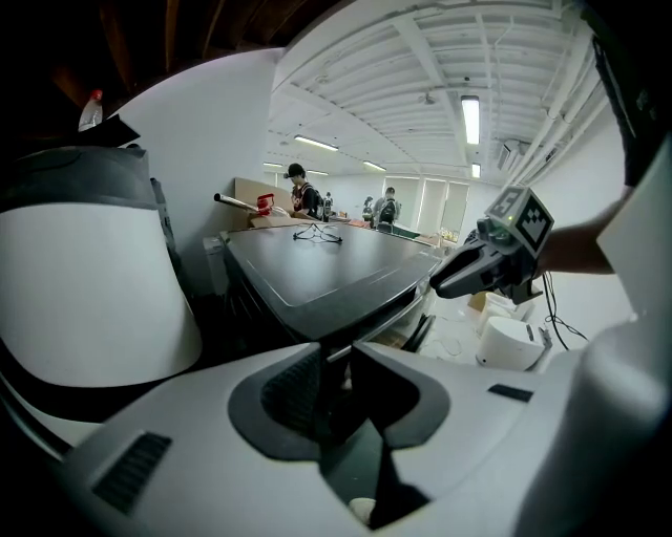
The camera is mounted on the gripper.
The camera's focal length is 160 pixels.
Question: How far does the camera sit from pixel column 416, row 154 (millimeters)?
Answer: Around 3619 mm.

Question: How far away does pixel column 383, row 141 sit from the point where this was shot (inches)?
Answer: Around 126.0 in.

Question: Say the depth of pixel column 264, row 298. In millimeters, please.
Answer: Around 177 mm.

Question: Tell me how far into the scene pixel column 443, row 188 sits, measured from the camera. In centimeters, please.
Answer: Around 483.7 cm.

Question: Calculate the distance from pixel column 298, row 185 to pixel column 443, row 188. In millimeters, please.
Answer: Around 5611 mm.

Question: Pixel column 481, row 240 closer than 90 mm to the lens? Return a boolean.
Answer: False

